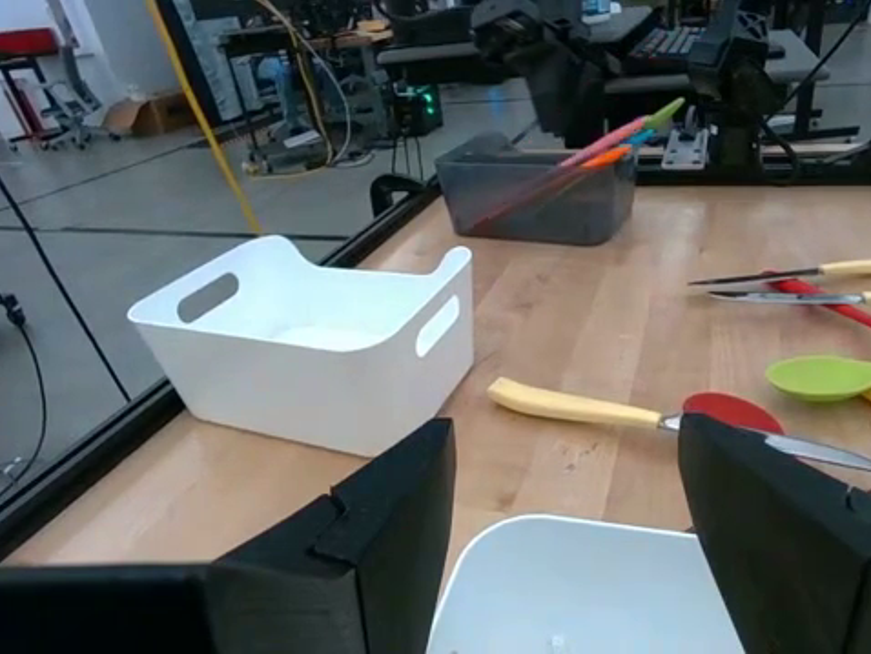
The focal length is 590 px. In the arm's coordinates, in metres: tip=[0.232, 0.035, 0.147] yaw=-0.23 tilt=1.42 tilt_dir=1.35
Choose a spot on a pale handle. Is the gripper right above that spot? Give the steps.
Pale handle: pixel (585, 408)
Going straight down, the gripper lands: below the image
Error right in the image ≈ 0.023 m
Error up in the image ≈ 0.188 m
Image right, in the arm's axes = (cos(yaw), sin(yaw)) = (cos(-0.23), sin(-0.23)) = (0.974, -0.228)
Image up, in the arm's axes = (-sin(yaw), cos(yaw)) = (0.228, 0.974)
Move = error right × image right + error up × image up = 0.023 × (0.974, -0.228) + 0.188 × (0.228, 0.974) = (0.065, 0.178) m
Target = tip + move = (0.232, 0.035) + (0.065, 0.178) = (0.297, 0.213) m
Length of the move = √(0.065² + 0.178²) = 0.189 m
Lined up (within 0.02 m)? 0.189 ≥ 0.02, so no
